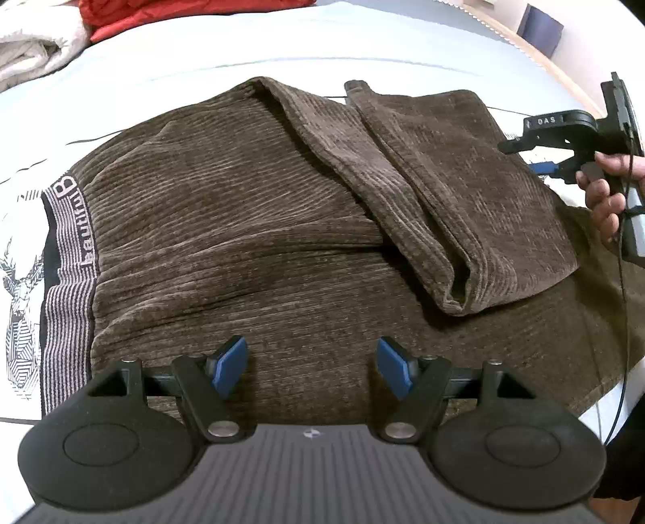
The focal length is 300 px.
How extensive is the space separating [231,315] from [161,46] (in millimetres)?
579

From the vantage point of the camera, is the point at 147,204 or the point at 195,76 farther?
the point at 195,76

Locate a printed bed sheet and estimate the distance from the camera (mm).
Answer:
[282, 44], 420 mm

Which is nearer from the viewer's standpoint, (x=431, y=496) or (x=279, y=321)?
(x=431, y=496)

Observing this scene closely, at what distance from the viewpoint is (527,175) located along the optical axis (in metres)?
0.24

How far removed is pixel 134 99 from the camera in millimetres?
321

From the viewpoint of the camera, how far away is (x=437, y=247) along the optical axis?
183 mm

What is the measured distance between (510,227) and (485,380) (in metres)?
0.19

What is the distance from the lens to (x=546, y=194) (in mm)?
236

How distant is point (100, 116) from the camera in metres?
0.30

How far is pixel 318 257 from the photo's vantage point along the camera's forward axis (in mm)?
199

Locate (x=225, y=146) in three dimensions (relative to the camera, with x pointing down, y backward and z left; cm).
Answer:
(-11.0, -24.3, 8.0)

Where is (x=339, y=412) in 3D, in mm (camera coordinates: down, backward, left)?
(83, -164, -14)

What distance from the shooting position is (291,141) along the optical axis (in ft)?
0.82

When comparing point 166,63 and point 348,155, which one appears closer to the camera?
point 348,155

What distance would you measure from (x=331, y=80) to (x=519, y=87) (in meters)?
0.53

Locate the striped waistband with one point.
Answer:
[71,266]

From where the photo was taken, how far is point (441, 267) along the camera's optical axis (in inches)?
6.94

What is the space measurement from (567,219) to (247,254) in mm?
307
